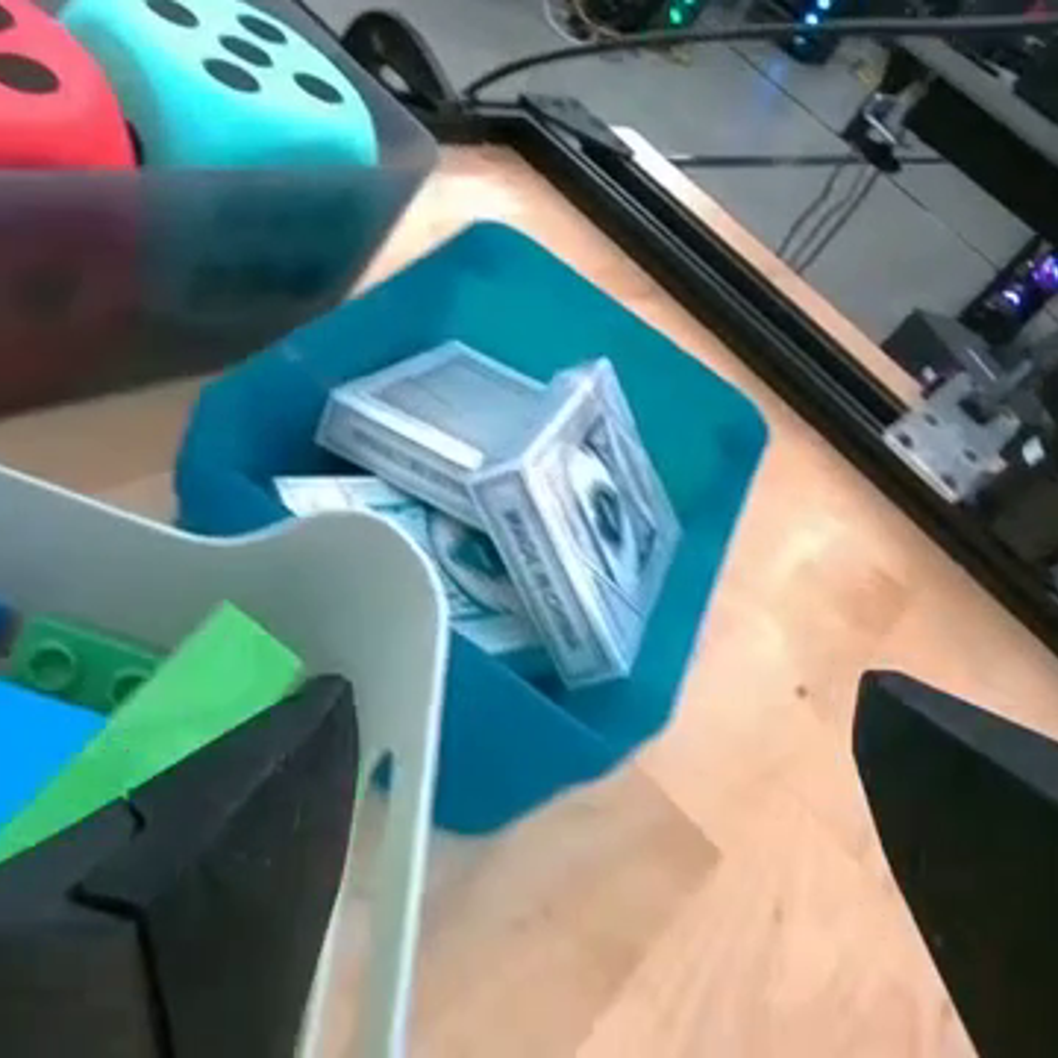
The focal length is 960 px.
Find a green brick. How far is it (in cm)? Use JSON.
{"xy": [77, 662], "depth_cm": 18.7}
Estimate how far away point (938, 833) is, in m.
0.088
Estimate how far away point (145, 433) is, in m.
0.283
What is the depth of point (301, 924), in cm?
8.6
